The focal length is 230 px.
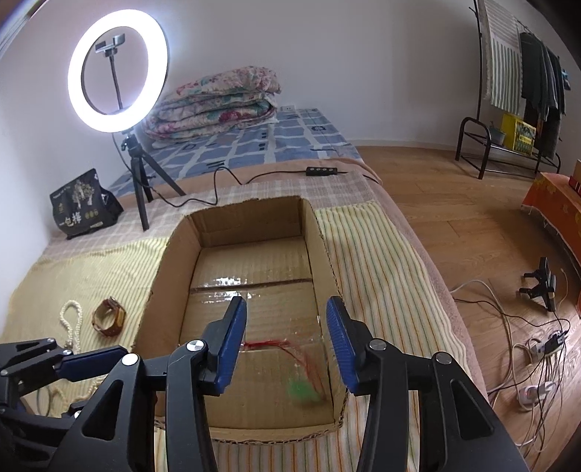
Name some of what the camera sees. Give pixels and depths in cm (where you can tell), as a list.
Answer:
- small remote (321, 170): 47.9 cm
- wooden floor (432, 190): 102.6 cm
- black printed bag (81, 206)
- blue checked sheet (276, 144): 74.1 cm
- folded floral quilt (216, 104): 94.3 cm
- black tripod (142, 186): 40.1 cm

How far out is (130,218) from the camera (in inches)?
17.48

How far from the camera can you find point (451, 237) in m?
0.746

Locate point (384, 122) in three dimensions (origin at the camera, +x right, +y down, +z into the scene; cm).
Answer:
(69.6, -84.2, 143.9)

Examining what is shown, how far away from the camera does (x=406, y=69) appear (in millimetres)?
1140

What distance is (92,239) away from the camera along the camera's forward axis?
40.2cm

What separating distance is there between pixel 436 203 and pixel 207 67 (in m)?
1.581

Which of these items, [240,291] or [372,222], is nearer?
[240,291]

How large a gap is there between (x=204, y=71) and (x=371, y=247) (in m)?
1.564

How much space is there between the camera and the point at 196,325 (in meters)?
0.222

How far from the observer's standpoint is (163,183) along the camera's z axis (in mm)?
596

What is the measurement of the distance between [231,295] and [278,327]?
7.1 cm

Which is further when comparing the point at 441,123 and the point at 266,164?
the point at 441,123

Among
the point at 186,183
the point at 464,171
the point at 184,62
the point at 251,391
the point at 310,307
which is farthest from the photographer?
the point at 464,171

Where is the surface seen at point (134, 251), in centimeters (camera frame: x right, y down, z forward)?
(-28.1, 2.6, 34.2)

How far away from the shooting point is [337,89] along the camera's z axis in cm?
129.8

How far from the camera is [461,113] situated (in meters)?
1.284

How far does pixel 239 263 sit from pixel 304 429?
0.212 meters
